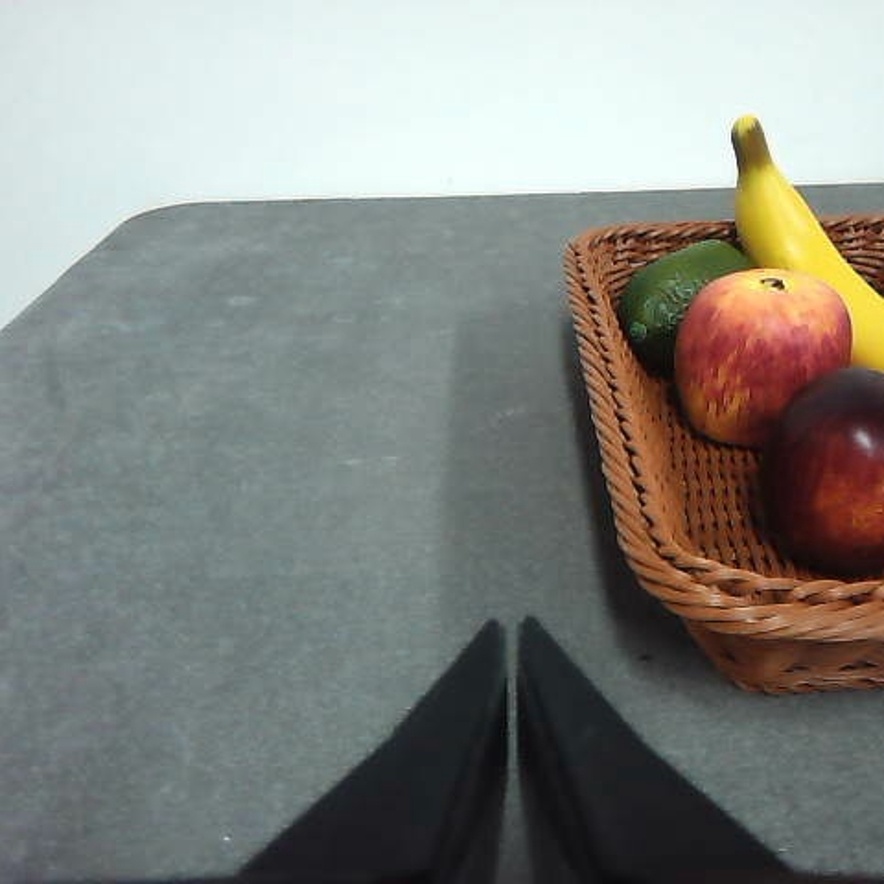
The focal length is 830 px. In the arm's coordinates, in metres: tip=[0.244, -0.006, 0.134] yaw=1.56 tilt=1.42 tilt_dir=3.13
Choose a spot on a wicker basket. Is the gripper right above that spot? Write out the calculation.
Wicker basket: pixel (647, 500)
Spot straight below the gripper: below the image
Offset right in the image ≈ 0.037 m
Offset up in the image ≈ 0.111 m
Image right, in the arm's axes = (cos(yaw), sin(yaw)) = (cos(1.56), sin(1.56)) = (0.011, 1.000)
Image up, in the arm's axes = (-sin(yaw), cos(yaw)) = (-1.000, 0.011)
Move = offset right × image right + offset up × image up = 0.037 × (0.011, 1.000) + 0.111 × (-1.000, 0.011) = (-0.111, 0.038) m
New position = tip + move = (0.244, -0.006) + (-0.111, 0.038) = (0.133, 0.032) m
Length of the move = √((-0.111)² + 0.038²) = 0.117 m
Lined up (within 0.02 m)? 0.117 ≥ 0.02, so no
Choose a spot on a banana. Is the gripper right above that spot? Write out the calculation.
Banana: pixel (868, 314)
Spot straight below the gripper: below the image
Offset right in the image ≈ 0.153 m
Offset up in the image ≈ 0.256 m
Image right, in the arm's axes = (cos(yaw), sin(yaw)) = (cos(1.56), sin(1.56)) = (0.011, 1.000)
Image up, in the arm's axes = (-sin(yaw), cos(yaw)) = (-1.000, 0.011)
Move = offset right × image right + offset up × image up = 0.153 × (0.011, 1.000) + 0.256 × (-1.000, 0.011) = (-0.254, 0.156) m
New position = tip + move = (0.244, -0.006) + (-0.254, 0.156) = (-0.010, 0.150) m
Length of the move = √((-0.254)² + 0.156²) = 0.298 m
Lined up (within 0.02 m)? 0.298 ≥ 0.02, so no
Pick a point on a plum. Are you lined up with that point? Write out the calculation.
Plum: pixel (853, 470)
Spot straight below the gripper: below the image
Offset right in the image ≈ 0.104 m
Offset up in the image ≈ 0.131 m
Image right, in the arm's axes = (cos(yaw), sin(yaw)) = (cos(1.56), sin(1.56)) = (0.011, 1.000)
Image up, in the arm's axes = (-sin(yaw), cos(yaw)) = (-1.000, 0.011)
Move = offset right × image right + offset up × image up = 0.104 × (0.011, 1.000) + 0.131 × (-1.000, 0.011) = (-0.130, 0.105) m
New position = tip + move = (0.244, -0.006) + (-0.130, 0.105) = (0.114, 0.099) m
Length of the move = √((-0.130)² + 0.105²) = 0.167 m
Lined up (within 0.02 m)? 0.167 ≥ 0.02, so no
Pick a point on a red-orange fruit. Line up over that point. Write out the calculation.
Red-orange fruit: pixel (761, 352)
Spot straight below the gripper: below the image
Offset right in the image ≈ 0.093 m
Offset up in the image ≈ 0.203 m
Image right, in the arm's axes = (cos(yaw), sin(yaw)) = (cos(1.56), sin(1.56)) = (0.011, 1.000)
Image up, in the arm's axes = (-sin(yaw), cos(yaw)) = (-1.000, 0.011)
Move = offset right × image right + offset up × image up = 0.093 × (0.011, 1.000) + 0.203 × (-1.000, 0.011) = (-0.202, 0.095) m
New position = tip + move = (0.244, -0.006) + (-0.202, 0.095) = (0.042, 0.089) m
Length of the move = √((-0.202)² + 0.095²) = 0.223 m
Lined up already (within 0.02 m)? 0.223 ≥ 0.02, so no
